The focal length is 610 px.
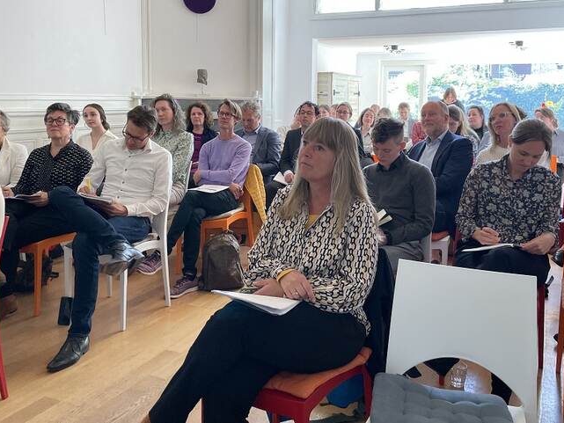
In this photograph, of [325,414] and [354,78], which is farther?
[354,78]

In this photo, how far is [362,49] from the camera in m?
11.6

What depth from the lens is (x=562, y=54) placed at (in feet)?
37.9

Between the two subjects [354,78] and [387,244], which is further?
[354,78]

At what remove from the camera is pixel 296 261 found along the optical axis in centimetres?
214

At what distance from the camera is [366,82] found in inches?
509

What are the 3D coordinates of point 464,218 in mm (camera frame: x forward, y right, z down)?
(3103, 935, 36)

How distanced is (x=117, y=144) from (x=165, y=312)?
114 centimetres

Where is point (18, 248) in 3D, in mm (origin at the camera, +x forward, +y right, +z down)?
(3763, -1622, 228)

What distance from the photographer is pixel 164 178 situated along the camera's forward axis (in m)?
3.84

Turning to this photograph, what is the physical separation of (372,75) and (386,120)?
10.0m

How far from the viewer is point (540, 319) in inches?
113

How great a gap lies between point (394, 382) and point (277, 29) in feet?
27.1

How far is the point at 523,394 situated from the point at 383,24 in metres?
8.32

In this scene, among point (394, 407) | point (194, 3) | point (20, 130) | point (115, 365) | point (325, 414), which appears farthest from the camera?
point (194, 3)

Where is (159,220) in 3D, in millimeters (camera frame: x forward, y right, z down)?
(3882, -780, 56)

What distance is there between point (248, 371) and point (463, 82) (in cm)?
1191

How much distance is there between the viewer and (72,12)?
5.95 meters

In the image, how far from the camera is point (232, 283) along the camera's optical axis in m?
4.33

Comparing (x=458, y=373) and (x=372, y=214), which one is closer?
(x=372, y=214)

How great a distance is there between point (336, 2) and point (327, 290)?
28.0 feet

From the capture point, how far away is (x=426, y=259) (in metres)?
3.35

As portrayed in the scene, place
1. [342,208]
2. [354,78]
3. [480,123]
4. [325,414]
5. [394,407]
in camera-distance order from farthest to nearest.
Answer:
1. [354,78]
2. [480,123]
3. [325,414]
4. [342,208]
5. [394,407]
